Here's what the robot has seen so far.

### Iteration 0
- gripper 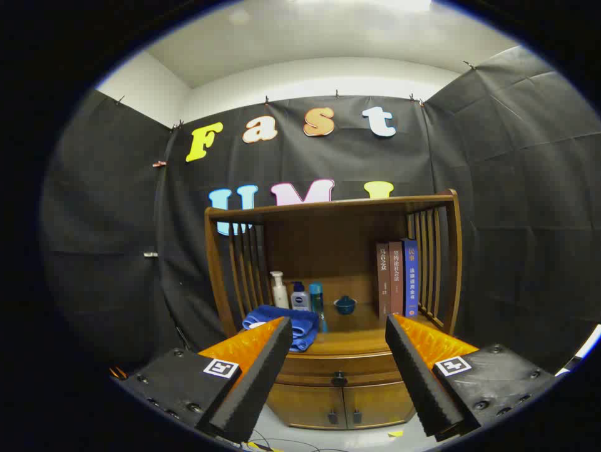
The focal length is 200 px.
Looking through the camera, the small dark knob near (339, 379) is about 0.35 m away.

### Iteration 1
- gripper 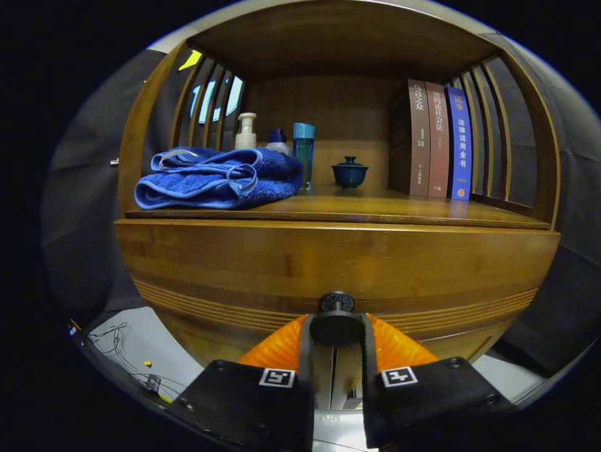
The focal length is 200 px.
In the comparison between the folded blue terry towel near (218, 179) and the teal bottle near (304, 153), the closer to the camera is the folded blue terry towel.
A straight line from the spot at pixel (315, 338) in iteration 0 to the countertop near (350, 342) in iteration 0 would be 0.09 m long.
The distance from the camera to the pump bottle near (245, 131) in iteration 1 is 0.35 m.
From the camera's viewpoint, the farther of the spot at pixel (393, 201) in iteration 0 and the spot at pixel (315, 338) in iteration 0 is the spot at pixel (315, 338) in iteration 0.
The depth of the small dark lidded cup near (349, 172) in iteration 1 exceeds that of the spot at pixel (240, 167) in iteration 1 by 0.18 m.
